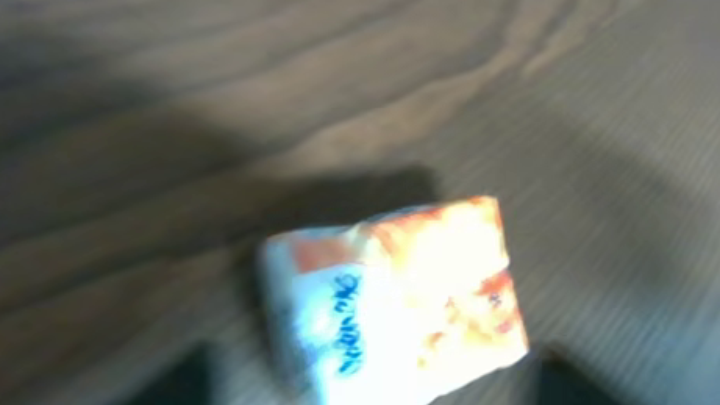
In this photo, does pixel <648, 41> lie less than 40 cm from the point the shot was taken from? yes
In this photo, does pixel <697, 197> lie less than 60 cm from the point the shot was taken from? yes
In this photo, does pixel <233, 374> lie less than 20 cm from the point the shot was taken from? yes
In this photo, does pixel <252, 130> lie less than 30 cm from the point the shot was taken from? yes
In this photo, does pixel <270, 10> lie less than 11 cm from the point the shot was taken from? no
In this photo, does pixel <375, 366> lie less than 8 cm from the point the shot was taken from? no
